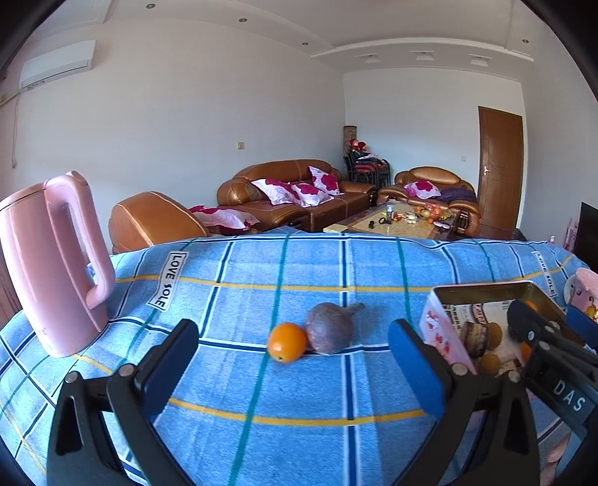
- Can you tell how far pixel (315,90) is from the camera, in metres? Format: JSON
- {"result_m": 3.05}
- Which is closer to where the photo was taken from, pixel (232,142) or pixel (298,95)? Format: JSON
- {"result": "pixel (232,142)"}
- What is the distance between the camera and pixel (261,252), in metres? Format: JSON
- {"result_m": 0.30}
- What is the direct line distance between pixel (261,252) and pixel (465,138), in metres? Format: JSON
- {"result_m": 4.22}
- How far does the camera sit from pixel (467,301), in metres? Format: JSON
- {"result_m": 0.22}
- What's the range from the camera to pixel (465,138), in metres? Format: JSON
- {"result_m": 2.61}
